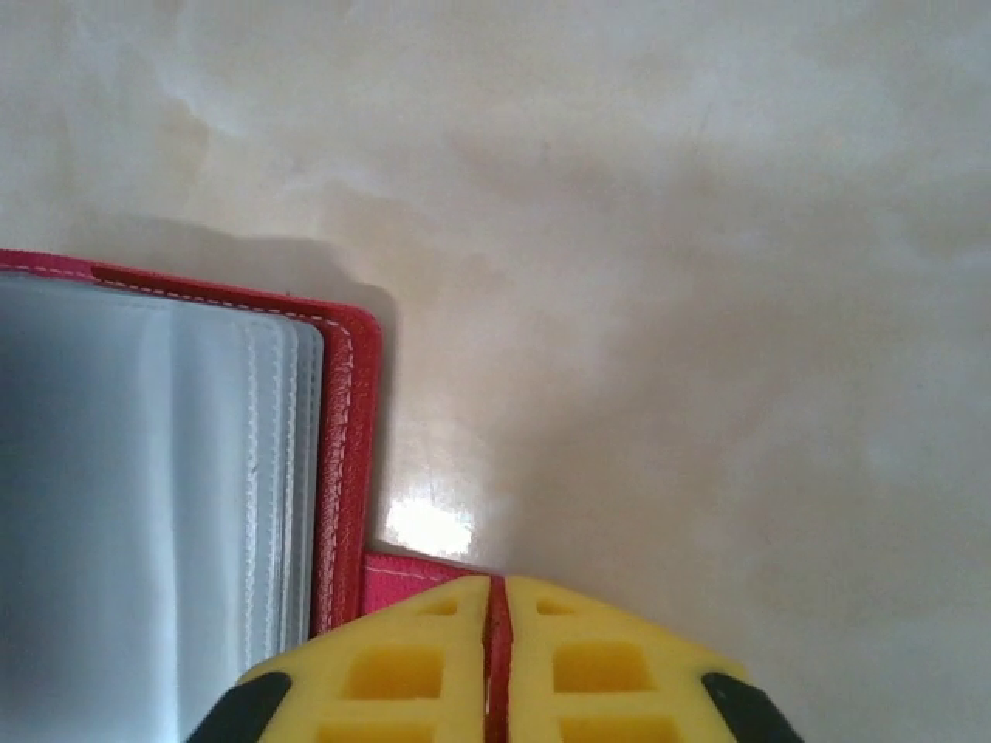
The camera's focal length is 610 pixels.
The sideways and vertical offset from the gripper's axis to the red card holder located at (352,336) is 2 cm to the left and 4 cm up.
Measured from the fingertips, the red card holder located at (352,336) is 5 cm away.
